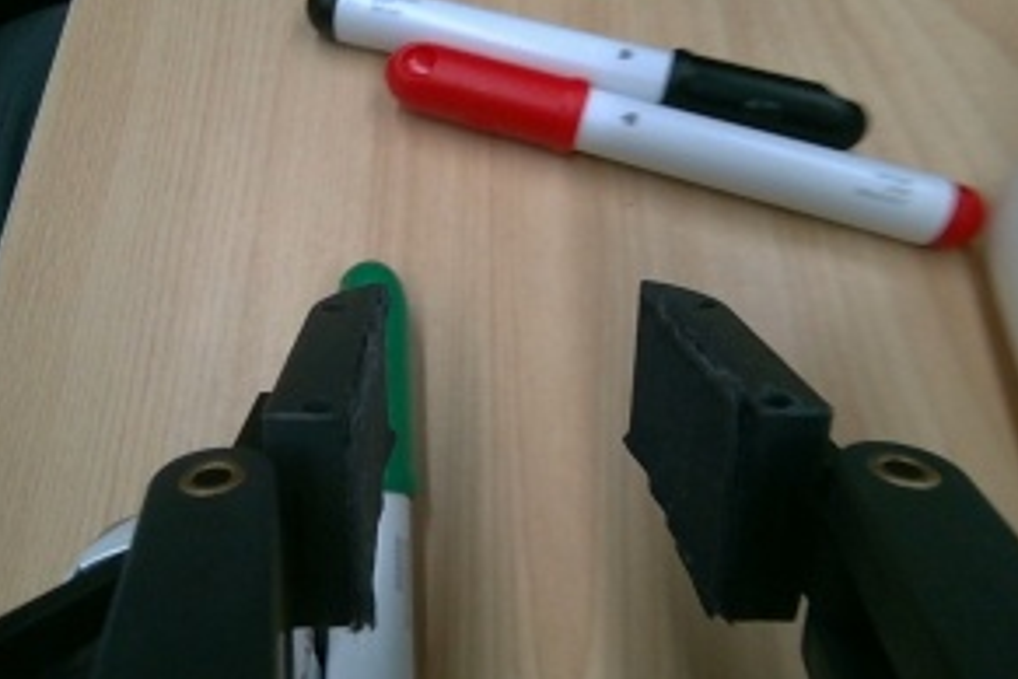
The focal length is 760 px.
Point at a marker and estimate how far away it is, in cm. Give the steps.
Position in the image: (540, 106)
Endpoints: (391, 68), (978, 226)
Apparent size = sqrt((978 - 391)**2 + (226 - 68)**2) = 608 px
Physical size ~ 13.3 cm
Distance = focal length * physical size / apparent size = 760 * 13.3 / 608 = 16.6 cm
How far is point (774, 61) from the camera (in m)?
0.20
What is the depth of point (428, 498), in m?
0.15
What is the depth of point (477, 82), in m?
0.17
